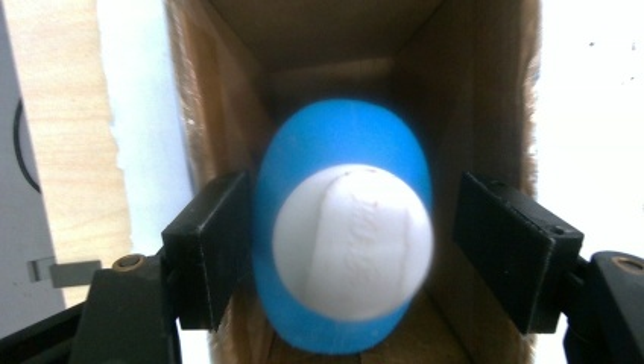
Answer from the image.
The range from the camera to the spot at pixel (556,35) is 9.6 in.
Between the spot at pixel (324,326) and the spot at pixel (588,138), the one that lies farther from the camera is the spot at pixel (588,138).
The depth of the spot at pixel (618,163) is 10.1 in.
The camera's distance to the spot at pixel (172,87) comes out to 10.1 in.
